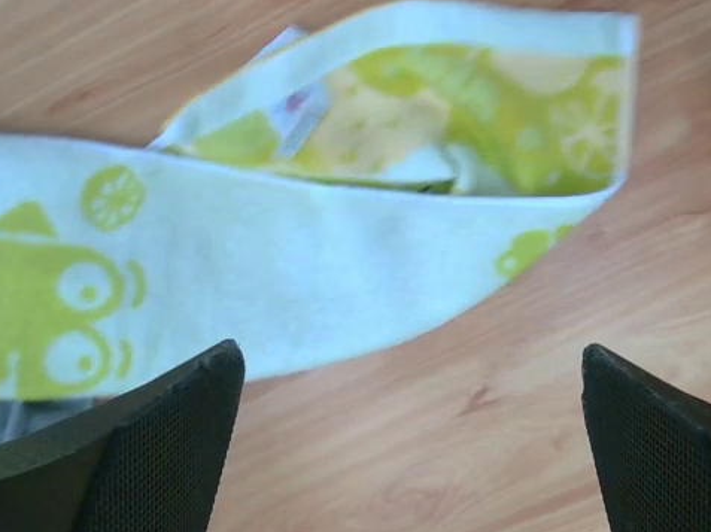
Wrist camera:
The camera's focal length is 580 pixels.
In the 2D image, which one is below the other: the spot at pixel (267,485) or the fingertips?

The spot at pixel (267,485) appears below the fingertips in the 2D image.

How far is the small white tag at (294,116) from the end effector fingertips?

18.9 centimetres in a straight line.

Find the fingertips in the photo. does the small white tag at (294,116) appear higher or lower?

In the photo, the small white tag at (294,116) appears higher than the fingertips.

